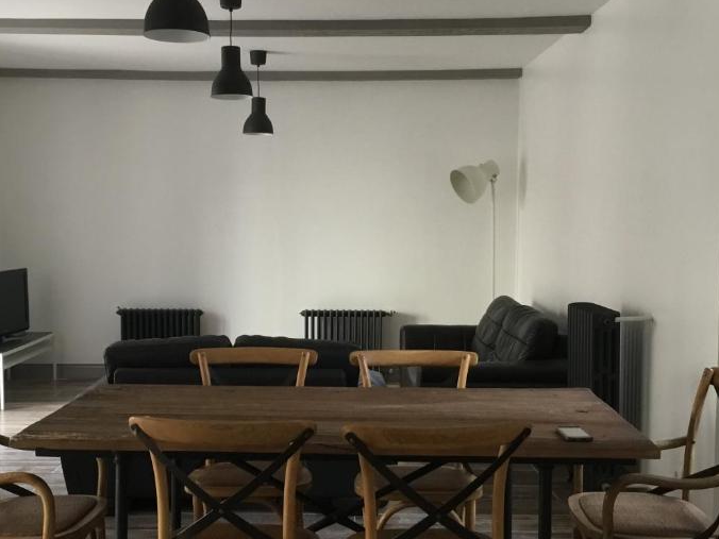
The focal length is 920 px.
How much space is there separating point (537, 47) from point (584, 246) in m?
1.71

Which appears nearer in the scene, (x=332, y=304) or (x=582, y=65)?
(x=582, y=65)

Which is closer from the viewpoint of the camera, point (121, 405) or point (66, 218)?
point (121, 405)

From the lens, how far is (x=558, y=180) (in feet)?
21.1

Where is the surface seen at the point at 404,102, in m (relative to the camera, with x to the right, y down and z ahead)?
(0.39, -1.45, 8.04)

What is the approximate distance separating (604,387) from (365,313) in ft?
12.0

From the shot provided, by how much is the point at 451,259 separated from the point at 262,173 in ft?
5.98

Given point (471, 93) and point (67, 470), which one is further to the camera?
point (471, 93)

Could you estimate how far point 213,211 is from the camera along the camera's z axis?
8077 mm

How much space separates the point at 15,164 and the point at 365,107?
121 inches

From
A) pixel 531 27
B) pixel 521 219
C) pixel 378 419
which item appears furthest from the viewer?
pixel 521 219

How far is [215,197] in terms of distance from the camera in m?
8.07

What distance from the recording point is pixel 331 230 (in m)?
8.12

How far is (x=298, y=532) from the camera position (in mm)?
2609

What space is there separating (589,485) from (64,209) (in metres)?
5.28

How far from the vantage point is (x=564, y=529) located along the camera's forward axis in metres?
4.18

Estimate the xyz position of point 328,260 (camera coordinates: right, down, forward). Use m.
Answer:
(-0.28, -0.07, 8.14)

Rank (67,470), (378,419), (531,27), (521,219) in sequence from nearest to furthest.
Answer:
1. (378,419)
2. (67,470)
3. (531,27)
4. (521,219)

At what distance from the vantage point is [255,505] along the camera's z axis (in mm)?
4341

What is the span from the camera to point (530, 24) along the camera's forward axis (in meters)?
5.60

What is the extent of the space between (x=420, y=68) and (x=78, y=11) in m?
3.05

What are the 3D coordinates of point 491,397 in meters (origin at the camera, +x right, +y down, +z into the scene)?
(0.46, 0.44, 3.21)

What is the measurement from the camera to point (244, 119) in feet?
26.2
